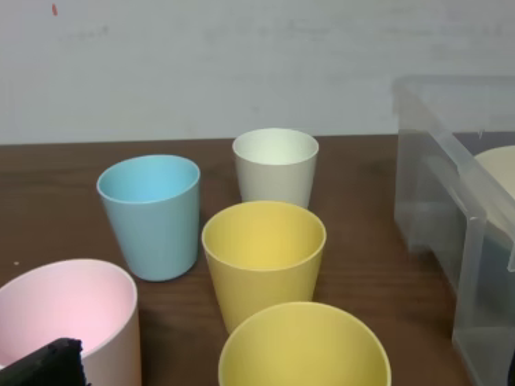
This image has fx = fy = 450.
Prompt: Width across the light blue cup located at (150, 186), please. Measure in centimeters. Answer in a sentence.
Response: The breadth of the light blue cup located at (150, 186) is about 6.6 centimeters.

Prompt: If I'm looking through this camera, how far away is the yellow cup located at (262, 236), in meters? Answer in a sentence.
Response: The yellow cup located at (262, 236) lies at roughly 0.318 meters from the camera.

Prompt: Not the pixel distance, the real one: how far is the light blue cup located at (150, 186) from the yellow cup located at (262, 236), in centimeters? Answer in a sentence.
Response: Taking depth into account, the light blue cup located at (150, 186) and the yellow cup located at (262, 236) are 11.2 centimeters apart.

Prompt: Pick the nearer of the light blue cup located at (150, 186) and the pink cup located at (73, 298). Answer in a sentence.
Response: Checking the light blue cup located at (150, 186) against the pink cup located at (73, 298), the one with less depth is the pink cup.

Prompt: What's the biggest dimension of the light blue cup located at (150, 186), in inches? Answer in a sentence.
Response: Measured end to end, the light blue cup located at (150, 186) is approximately 3.9 inches.

